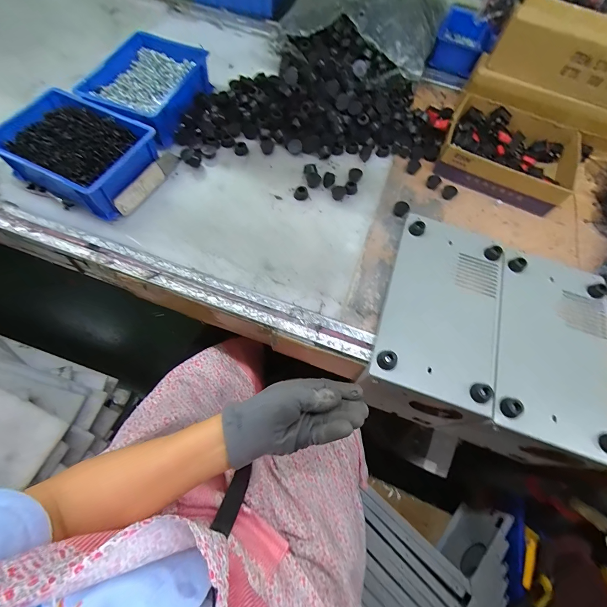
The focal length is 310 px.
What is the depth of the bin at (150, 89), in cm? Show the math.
Edge pixels: (76, 85), (171, 144)
Actual size: about 19.5 cm
Apparent size = sqrt((171 - 76)^2 + (144 - 85)^2) = 112 px
Distance from the camera = focal length * actual size / apparent size = 310 * 19.5 / 112 = 54.0 cm
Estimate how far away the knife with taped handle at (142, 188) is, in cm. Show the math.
Edge pixels: (118, 211), (175, 155)
Actual size: about 12.4 cm
Apparent size = sqrt((175 - 118)^2 + (211 - 155)^2) = 80 px
Distance from the camera = focal length * actual size / apparent size = 310 * 12.4 / 80 = 48.0 cm
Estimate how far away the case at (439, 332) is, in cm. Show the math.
Edge pixels: (475, 233), (418, 423)
Actual size: about 31.3 cm
Apparent size = sqrt((475 - 418)^2 + (423 - 233)^2) = 198 px
Distance from the camera = focal length * actual size / apparent size = 310 * 31.3 / 198 = 49.0 cm
